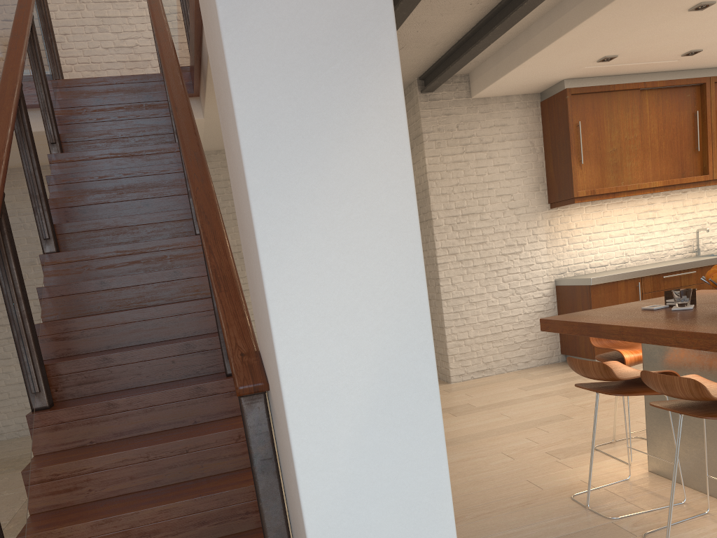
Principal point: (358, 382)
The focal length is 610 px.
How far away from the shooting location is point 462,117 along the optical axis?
239 inches

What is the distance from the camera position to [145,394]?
2.84 m

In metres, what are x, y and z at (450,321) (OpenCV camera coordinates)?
(0.96, -0.63, 6.35)

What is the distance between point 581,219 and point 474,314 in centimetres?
158

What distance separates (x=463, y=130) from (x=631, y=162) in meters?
1.73

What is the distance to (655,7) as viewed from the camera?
13.9ft

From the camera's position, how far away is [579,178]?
603 cm

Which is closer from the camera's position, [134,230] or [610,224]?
[134,230]

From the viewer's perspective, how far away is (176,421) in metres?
2.89

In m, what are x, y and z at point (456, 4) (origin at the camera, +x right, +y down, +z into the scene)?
(0.69, -2.65, 4.28)

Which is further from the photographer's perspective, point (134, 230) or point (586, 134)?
point (586, 134)

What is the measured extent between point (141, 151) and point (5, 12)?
1973 mm

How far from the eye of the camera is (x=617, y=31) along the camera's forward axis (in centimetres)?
465

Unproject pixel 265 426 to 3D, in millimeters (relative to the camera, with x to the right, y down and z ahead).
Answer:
(-311, 146, 2047)

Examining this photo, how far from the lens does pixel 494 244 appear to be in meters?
6.35

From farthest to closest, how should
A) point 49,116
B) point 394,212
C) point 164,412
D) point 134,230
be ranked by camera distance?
1. point 49,116
2. point 134,230
3. point 164,412
4. point 394,212

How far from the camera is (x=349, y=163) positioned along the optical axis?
1592 mm

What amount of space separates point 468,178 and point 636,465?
369 cm

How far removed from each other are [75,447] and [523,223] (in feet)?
16.7

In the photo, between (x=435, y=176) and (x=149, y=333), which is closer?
(x=149, y=333)

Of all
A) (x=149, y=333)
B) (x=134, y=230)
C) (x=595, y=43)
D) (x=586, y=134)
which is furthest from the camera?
(x=586, y=134)

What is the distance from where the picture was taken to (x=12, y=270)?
2.68m

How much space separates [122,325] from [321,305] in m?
1.98
